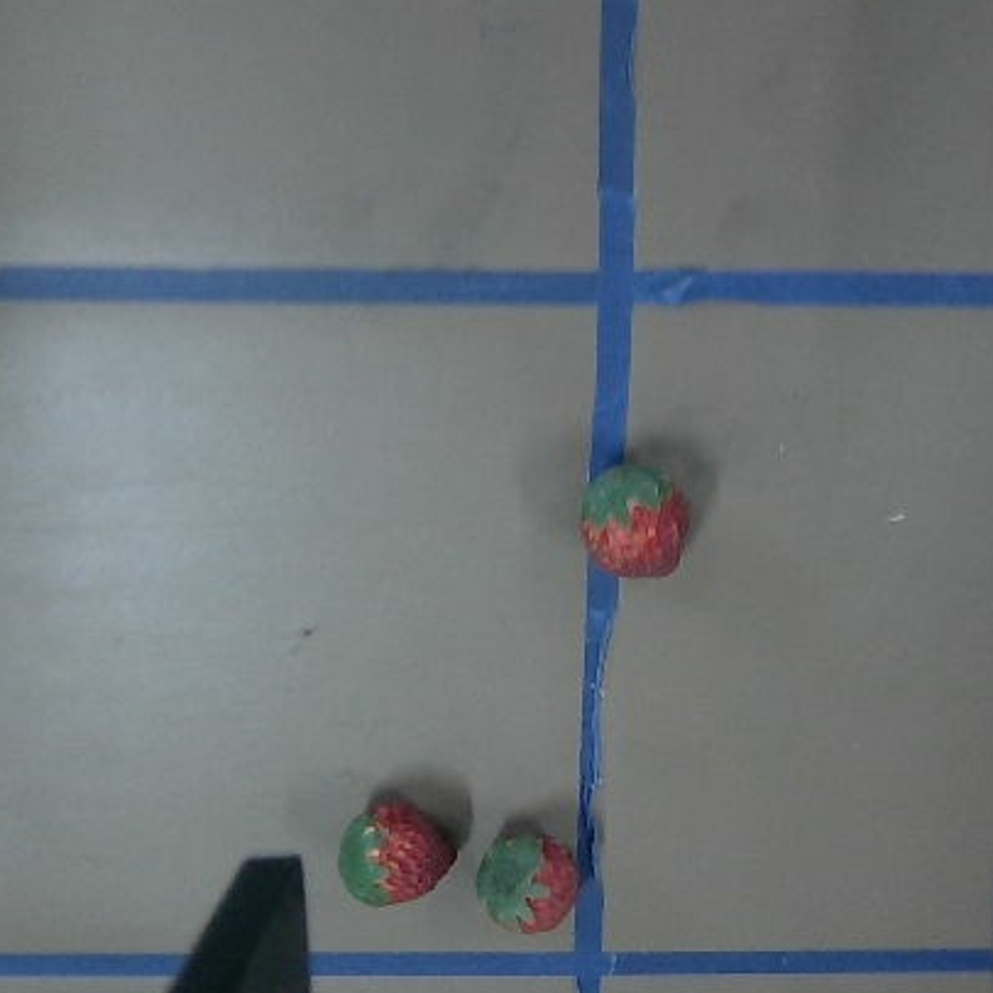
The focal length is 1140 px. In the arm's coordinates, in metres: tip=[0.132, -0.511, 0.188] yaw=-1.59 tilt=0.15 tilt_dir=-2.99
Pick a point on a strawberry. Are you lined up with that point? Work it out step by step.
Strawberry: at (634, 509)
Where the gripper would land: (590, 521)
Gap right in the image: about 0.012 m
Gap up in the image: about 0.004 m
Image right, in the arm's axes = (cos(yaw), sin(yaw)) = (cos(-1.59), sin(-1.59)) = (-0.019, -1.000)
Image up, in the arm's axes = (-sin(yaw), cos(yaw)) = (1.000, -0.019)
Move = gap right * image right + gap up * image up = 0.012 * (-0.019, -1.000) + 0.004 * (1.000, -0.019) = (0.004, -0.012) m
New position = tip + move = (0.132, -0.511) + (0.004, -0.012) = (0.136, -0.523) m
Length of the move = sqrt(0.004^2 + (-0.012)^2) = 0.013 m
Lined up (within 0.02 m)? 0.013 < 0.02, so yes
